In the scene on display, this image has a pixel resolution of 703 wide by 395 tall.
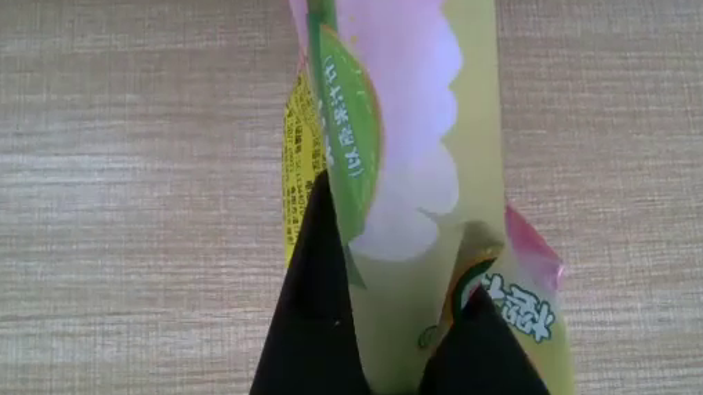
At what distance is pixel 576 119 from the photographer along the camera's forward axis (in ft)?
0.660

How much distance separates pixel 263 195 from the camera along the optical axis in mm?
184

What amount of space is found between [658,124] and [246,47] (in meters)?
0.183

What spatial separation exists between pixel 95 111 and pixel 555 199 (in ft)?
0.652

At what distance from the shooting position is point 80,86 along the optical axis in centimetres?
18.4

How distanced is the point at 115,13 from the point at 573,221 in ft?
0.712

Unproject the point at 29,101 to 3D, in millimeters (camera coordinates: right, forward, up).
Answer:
(-138, 182, 41)

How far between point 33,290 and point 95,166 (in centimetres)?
5.6

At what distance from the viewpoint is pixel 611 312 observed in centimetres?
19.0

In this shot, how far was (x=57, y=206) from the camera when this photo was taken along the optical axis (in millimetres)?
177

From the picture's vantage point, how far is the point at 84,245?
17.6 cm

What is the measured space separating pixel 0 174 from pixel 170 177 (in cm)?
7.1

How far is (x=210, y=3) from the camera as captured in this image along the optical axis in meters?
0.194

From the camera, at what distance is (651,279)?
0.194m

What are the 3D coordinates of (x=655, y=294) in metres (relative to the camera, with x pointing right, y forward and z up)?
(0.126, 0.193, -0.041)

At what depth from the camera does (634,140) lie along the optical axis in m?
0.202

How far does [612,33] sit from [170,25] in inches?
7.75

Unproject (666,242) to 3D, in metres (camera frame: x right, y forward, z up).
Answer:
(0.133, 0.197, -0.019)
